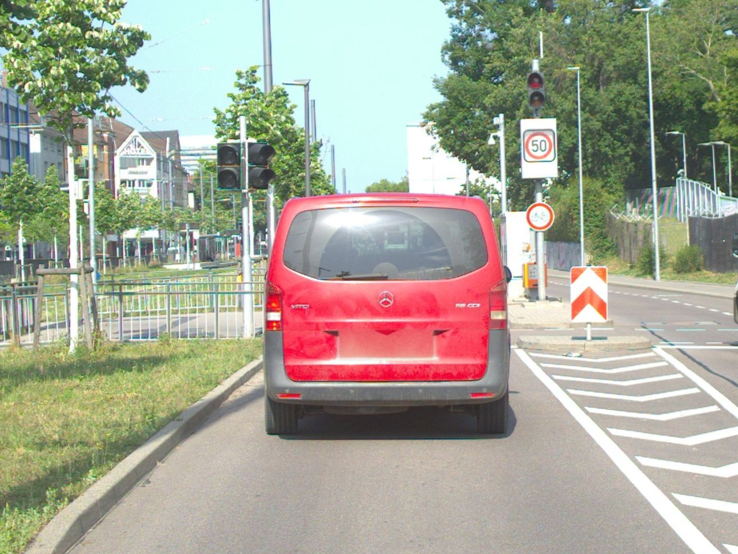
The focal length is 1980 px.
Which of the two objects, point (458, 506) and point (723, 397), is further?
point (723, 397)

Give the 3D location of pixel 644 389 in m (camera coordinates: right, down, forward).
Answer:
(2.75, 1.11, 19.61)

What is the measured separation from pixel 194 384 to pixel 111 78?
27.5ft

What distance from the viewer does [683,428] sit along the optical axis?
15609mm

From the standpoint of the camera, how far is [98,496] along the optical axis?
11.0 metres

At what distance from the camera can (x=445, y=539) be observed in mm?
10084

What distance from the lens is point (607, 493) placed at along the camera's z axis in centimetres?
1195

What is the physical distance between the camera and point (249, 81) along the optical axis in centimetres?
4647

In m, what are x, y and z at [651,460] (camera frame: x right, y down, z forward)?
(1.92, 1.24, 13.39)

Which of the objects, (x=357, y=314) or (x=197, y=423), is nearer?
(x=357, y=314)

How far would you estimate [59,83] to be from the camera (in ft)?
82.6

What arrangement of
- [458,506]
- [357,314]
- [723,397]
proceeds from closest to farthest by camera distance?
[458,506], [357,314], [723,397]

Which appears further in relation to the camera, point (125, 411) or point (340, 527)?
point (125, 411)

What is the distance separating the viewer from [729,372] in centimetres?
2227

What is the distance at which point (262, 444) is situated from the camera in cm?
1486

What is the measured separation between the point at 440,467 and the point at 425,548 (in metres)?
3.42

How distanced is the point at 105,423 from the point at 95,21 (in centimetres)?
1209

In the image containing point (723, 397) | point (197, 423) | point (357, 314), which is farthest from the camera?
point (723, 397)

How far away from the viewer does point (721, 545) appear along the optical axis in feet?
31.9

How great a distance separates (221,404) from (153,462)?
4.41m

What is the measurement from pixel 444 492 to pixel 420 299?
259 cm

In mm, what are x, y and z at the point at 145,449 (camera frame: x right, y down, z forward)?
(-1513, 1164, 13428)

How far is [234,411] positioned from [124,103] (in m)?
9.42
